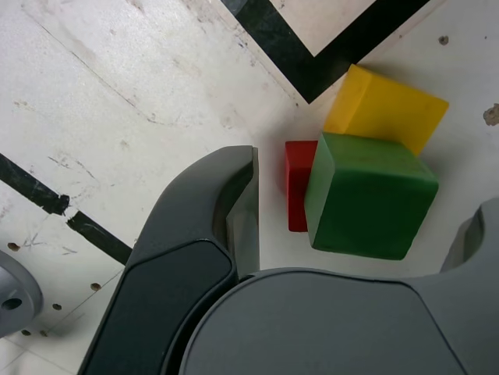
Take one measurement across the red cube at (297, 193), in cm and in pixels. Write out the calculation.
Actual size ≈ 5.4 cm
Endpoints: (295, 231), (301, 141)
Apparent size = √((301 − 295)² + (231 − 141)²) = 90 px
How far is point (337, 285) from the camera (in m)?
0.062
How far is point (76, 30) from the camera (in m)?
0.167
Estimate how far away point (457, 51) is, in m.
0.161
